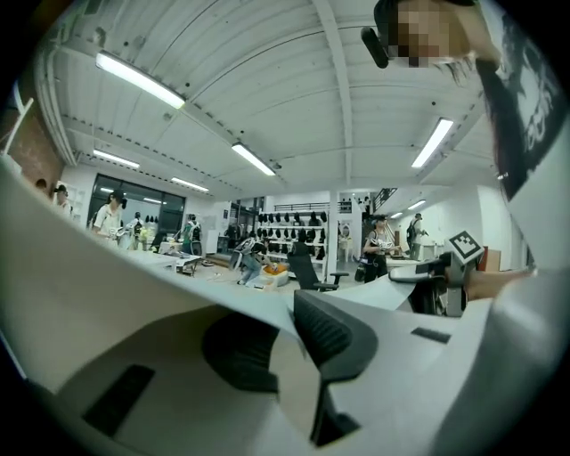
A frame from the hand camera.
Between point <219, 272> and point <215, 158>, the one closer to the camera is point <215, 158>.
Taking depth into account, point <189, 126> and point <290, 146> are 1.94m apart.
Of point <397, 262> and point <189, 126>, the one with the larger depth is point <397, 262>.
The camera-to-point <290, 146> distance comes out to 2.44m.
